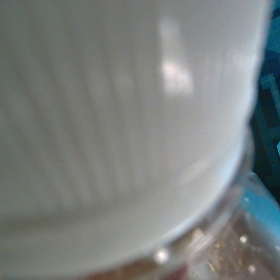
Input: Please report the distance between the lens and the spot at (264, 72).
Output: Close to 60.5cm.
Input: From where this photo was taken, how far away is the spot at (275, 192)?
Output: Estimated at 63.7cm.
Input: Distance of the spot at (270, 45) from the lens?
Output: About 58.7cm.
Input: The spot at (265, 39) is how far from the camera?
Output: The camera is 59.0cm from the spot at (265, 39).
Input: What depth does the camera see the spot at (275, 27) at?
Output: It's 57.3cm away.
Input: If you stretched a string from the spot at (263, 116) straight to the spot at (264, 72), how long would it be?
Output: It comes to 12.0cm.
